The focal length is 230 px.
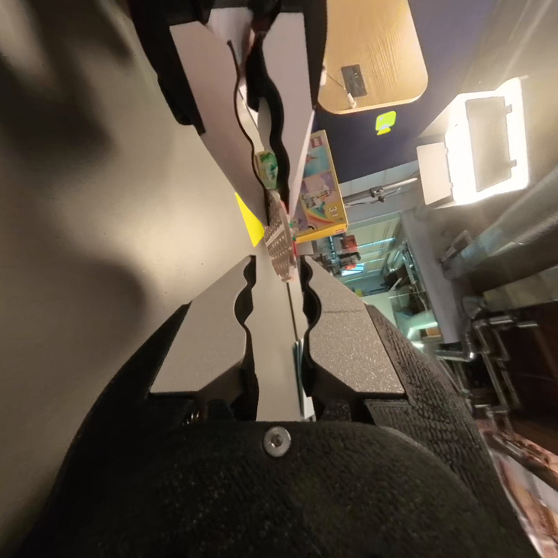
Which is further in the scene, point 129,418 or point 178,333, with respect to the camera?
point 178,333

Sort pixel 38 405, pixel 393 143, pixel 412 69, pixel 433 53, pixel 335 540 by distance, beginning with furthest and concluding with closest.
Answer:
1. pixel 393 143
2. pixel 433 53
3. pixel 412 69
4. pixel 38 405
5. pixel 335 540

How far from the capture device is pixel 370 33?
49.3cm

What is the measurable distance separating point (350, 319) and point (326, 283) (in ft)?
0.081

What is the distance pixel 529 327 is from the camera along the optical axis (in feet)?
10.499

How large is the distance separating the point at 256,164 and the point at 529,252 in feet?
14.191

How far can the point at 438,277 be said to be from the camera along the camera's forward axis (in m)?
4.654

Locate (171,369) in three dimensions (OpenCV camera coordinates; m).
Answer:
(-0.032, 0.027, 0.069)

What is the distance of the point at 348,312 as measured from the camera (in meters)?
0.091

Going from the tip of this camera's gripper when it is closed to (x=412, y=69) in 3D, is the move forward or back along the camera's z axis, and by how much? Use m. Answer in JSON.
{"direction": "forward", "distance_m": 0.336}

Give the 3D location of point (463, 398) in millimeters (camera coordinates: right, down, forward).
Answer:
(3302, 2141, 4192)

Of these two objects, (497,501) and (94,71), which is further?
(94,71)

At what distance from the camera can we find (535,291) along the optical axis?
8.570 feet

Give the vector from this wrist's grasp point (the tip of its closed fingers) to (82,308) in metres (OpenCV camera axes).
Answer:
(-0.082, 0.026, -0.055)

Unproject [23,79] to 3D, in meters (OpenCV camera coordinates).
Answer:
(-0.104, -0.081, 0.096)

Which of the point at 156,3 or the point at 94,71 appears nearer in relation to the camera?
the point at 156,3

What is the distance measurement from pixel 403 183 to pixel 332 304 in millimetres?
833

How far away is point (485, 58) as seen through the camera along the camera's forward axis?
1460 millimetres

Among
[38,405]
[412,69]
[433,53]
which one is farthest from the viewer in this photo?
[433,53]

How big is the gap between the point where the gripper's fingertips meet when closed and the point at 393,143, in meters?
2.306

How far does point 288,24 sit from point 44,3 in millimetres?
117

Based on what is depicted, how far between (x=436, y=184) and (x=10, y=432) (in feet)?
3.056

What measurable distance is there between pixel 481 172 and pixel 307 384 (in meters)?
0.615

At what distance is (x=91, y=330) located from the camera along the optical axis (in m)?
0.100

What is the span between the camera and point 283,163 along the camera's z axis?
0.476ft

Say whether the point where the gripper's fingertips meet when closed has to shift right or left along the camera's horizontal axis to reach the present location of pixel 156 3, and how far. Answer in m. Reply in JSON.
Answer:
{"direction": "left", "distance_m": 0.051}

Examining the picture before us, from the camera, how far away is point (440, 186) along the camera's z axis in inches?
28.48
